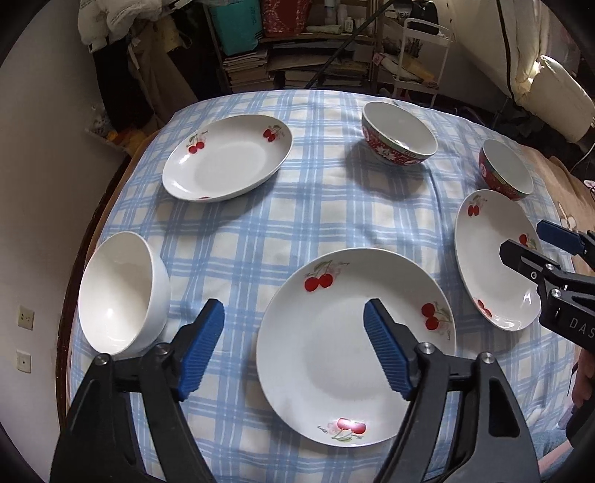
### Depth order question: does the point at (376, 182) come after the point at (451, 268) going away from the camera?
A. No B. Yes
B.

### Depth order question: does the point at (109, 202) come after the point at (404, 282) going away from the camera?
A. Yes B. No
A.

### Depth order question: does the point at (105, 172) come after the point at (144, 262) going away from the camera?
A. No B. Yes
B.

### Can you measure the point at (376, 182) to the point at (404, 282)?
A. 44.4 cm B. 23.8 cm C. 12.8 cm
C.

